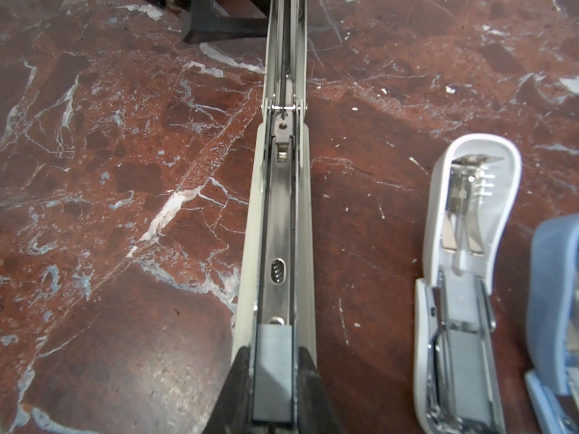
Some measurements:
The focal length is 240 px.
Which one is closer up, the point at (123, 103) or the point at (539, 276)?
the point at (539, 276)
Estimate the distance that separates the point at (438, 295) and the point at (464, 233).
roughly 3 centimetres
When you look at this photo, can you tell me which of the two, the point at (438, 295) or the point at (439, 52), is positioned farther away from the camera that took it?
the point at (439, 52)
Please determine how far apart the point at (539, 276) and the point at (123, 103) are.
roughly 25 centimetres
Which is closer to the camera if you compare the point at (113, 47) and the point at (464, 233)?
the point at (464, 233)
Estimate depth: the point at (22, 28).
roughly 22 centimetres
